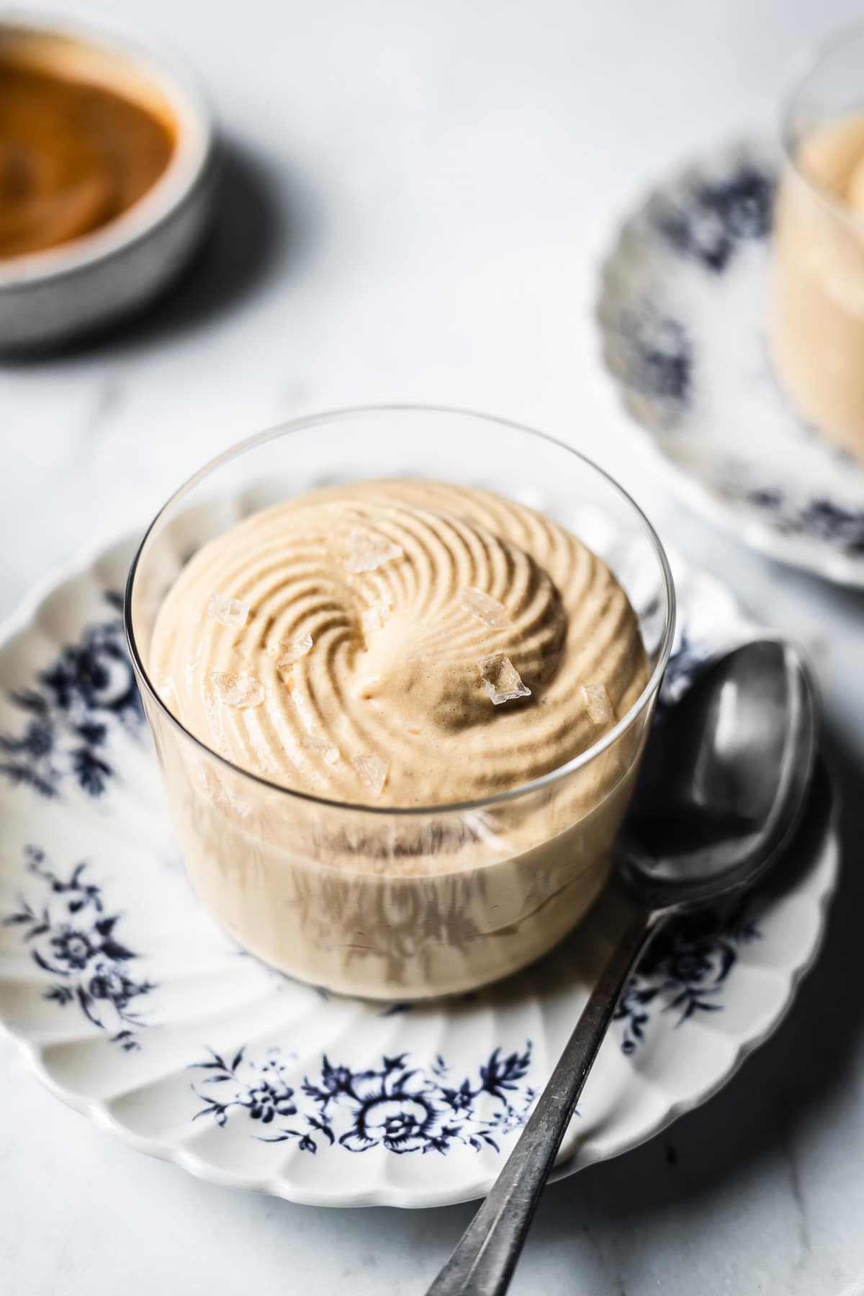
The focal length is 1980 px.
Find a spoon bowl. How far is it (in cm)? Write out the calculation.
Position in the image: (721, 779)
Edges: (657, 906), (789, 647)
Size in pixels = √((789 − 657)² + (906 − 647)²) = 291 px
Actual size ≈ 5.0 cm
Distance from the camera = focal length × actual size ÷ size in pixels = 1980 × 5.0 ÷ 291 = 34.0 cm
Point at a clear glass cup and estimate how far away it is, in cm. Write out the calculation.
Position in the image: (369, 853)
Edges: (390, 998), (411, 407)
Size in pixels = √((411 − 390)² + (998 − 407)²) = 591 px
Actual size ≈ 9.0 cm
Distance from the camera = focal length × actual size ÷ size in pixels = 1980 × 9.0 ÷ 591 = 30.2 cm
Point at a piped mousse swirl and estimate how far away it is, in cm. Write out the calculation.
Position in the image: (397, 643)
Edges: (152, 643), (641, 647)
Size in pixels = √((641 − 152)² + (647 − 643)²) = 489 px
Actual size ≈ 7.4 cm
Distance from the camera = focal length × actual size ÷ size in pixels = 1980 × 7.4 ÷ 489 = 30.0 cm
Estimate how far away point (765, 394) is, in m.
0.44
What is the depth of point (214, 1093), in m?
0.30
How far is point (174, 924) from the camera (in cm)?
32.7
